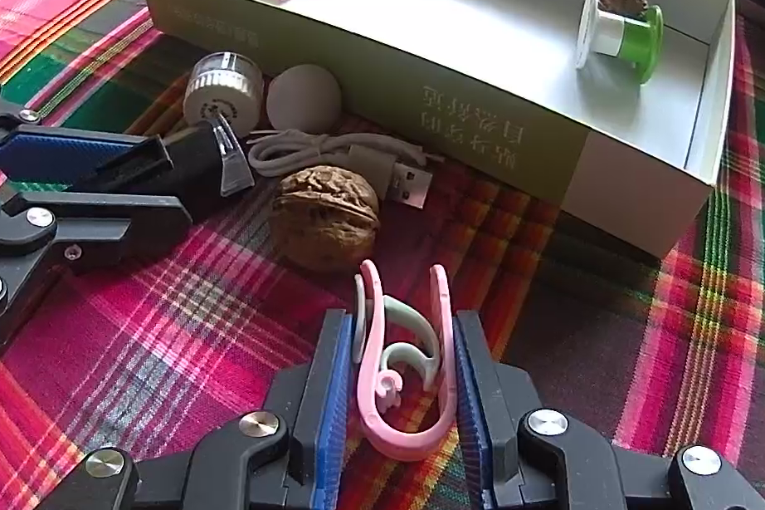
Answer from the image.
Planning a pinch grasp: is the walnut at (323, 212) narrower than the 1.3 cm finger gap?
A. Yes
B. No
B
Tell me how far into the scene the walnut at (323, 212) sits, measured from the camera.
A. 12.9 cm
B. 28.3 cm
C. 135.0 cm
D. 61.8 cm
A
